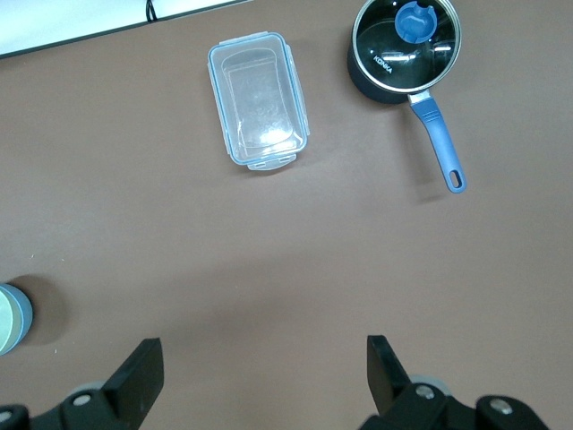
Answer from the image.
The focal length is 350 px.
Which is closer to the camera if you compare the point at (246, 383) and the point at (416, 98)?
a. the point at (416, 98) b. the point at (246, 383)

a.

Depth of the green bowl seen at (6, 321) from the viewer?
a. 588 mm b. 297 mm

a.

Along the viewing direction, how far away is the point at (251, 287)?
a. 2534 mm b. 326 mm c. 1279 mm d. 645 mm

d.

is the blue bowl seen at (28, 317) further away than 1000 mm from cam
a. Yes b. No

b.

